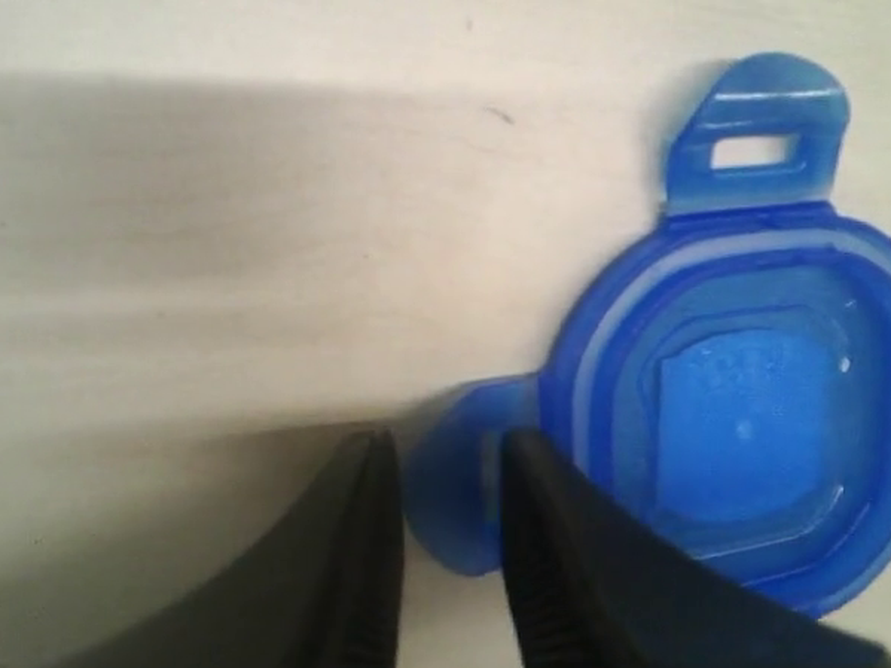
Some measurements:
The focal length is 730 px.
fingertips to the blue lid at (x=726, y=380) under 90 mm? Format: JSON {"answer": true}
